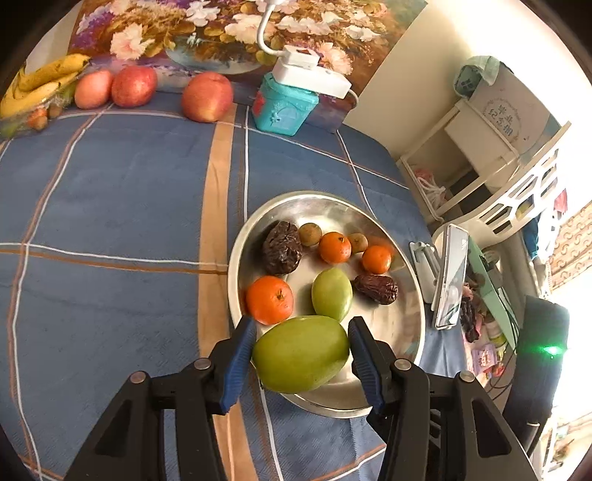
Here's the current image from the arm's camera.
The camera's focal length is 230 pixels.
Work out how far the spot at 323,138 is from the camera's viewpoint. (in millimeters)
383 mm
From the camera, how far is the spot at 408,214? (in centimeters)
40.7 cm
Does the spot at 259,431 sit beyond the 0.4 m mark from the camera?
No
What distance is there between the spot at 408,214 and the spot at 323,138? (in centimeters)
22.2 cm
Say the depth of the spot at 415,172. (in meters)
0.532 m
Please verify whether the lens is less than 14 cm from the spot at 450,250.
No
